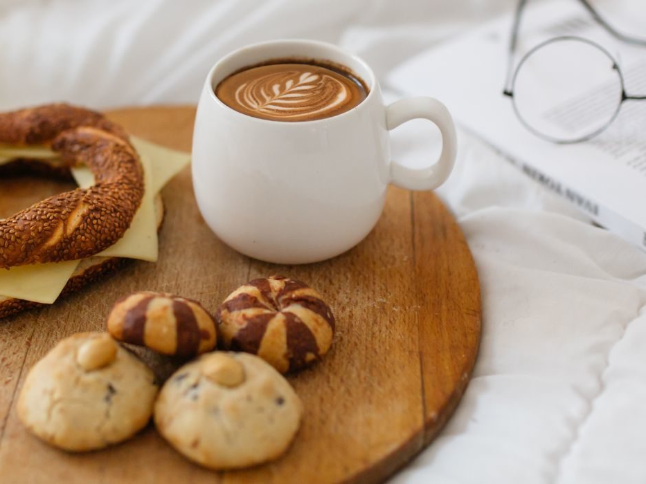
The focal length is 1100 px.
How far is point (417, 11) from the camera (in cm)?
72.9
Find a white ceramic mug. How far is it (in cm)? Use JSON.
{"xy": [303, 164], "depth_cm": 46.2}
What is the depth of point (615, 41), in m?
0.67
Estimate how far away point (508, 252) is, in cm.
53.0
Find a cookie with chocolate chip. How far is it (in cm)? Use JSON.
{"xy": [228, 411], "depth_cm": 40.0}
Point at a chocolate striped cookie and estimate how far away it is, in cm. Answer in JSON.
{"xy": [277, 322], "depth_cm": 44.1}
